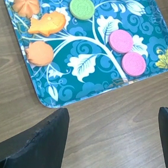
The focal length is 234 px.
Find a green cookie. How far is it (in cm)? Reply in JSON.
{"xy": [81, 7], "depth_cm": 40.2}
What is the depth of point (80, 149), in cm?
34.4
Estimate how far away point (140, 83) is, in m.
0.408
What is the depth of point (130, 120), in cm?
38.2
